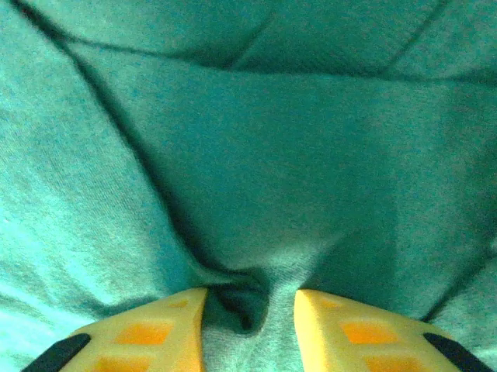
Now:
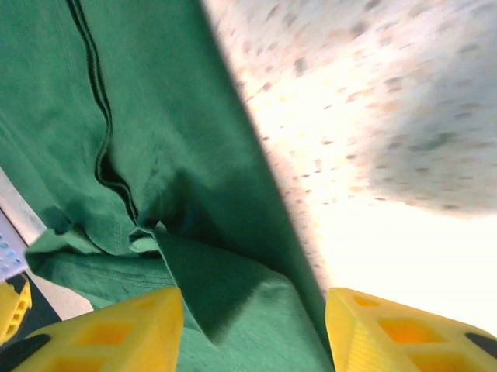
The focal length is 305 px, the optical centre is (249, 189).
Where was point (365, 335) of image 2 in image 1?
on the gripper
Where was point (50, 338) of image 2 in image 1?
on the gripper
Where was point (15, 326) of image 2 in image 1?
out of view
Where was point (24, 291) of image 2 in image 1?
out of view
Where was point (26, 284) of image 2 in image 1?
out of view
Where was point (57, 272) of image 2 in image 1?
out of view
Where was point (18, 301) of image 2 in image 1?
out of view
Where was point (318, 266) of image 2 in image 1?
out of view
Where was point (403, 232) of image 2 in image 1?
out of view
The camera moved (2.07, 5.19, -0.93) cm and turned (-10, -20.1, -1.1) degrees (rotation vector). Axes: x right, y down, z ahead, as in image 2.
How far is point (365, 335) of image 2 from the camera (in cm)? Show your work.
Same point in image 1: it moves with the camera, so can't triangulate
Depth by eye ≈ 6.3 cm
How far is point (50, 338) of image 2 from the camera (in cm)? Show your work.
Same point in image 1: it moves with the camera, so can't triangulate
Depth by eye ≈ 6.2 cm
